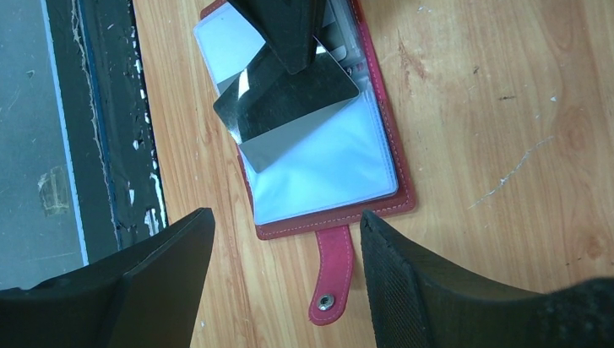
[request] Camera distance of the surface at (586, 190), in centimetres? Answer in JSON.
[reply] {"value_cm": 15.2}
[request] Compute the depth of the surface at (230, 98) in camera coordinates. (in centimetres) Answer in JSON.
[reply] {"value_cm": 22.0}
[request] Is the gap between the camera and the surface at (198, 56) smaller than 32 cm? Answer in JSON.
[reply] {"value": true}
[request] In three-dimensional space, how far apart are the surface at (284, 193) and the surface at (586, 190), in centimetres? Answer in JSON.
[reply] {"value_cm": 14.2}
